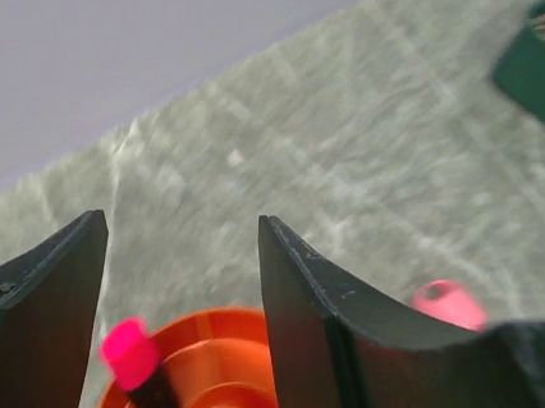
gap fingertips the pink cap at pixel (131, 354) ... 127 millimetres
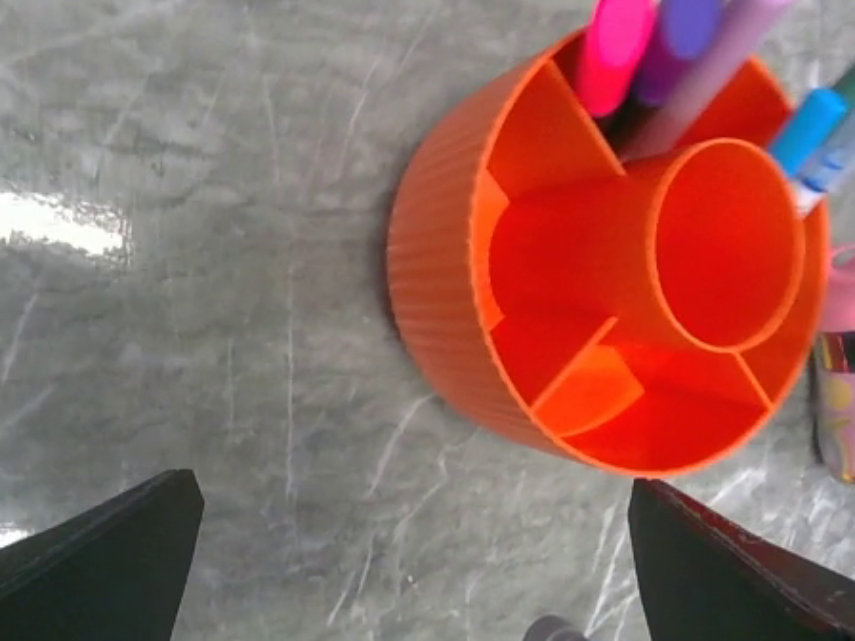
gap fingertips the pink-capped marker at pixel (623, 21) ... 136 millimetres
